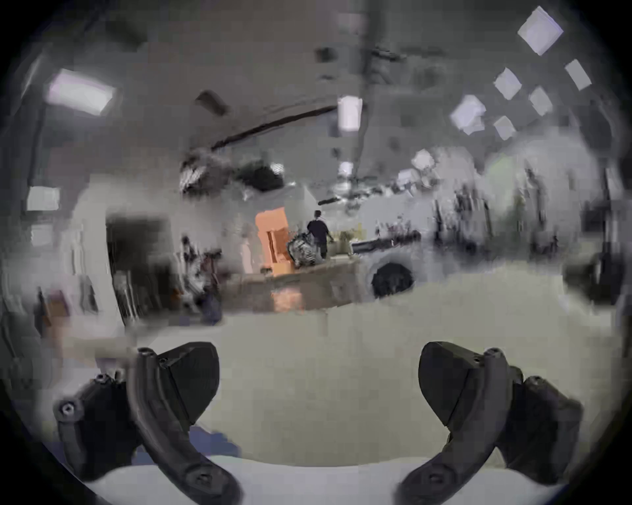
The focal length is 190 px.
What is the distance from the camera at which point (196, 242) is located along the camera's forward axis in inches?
188.54

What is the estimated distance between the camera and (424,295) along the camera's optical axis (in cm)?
76.4

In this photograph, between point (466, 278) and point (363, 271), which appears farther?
point (363, 271)

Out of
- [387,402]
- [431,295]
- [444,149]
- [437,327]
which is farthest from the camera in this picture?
[444,149]

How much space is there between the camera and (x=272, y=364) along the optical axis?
463 mm

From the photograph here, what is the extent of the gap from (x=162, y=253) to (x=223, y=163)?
288.1 cm

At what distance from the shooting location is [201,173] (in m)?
4.631

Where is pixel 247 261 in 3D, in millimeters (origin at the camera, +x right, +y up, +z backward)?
(-2338, -288, -6108)

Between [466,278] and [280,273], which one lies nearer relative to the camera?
[466,278]

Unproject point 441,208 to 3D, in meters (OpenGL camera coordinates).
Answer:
(4.513, 1.608, -5.694)

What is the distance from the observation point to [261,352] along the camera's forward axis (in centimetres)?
53.5

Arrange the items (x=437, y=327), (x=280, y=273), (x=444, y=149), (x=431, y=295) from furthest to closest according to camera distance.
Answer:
1. (x=444, y=149)
2. (x=280, y=273)
3. (x=431, y=295)
4. (x=437, y=327)

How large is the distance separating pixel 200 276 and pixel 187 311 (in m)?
0.770

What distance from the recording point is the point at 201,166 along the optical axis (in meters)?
4.594

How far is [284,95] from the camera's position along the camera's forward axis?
12.265ft

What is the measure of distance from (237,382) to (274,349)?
0.181 m

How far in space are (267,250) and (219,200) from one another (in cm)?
250.6

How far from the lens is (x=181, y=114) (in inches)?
130.41

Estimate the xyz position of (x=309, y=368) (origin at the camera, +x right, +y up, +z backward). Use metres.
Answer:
(-0.017, -0.303, -0.431)

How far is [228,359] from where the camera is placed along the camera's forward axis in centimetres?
48.9

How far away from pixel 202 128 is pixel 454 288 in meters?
6.732

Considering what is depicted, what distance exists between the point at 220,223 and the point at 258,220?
142.9 centimetres

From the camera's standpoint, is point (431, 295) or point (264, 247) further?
point (264, 247)
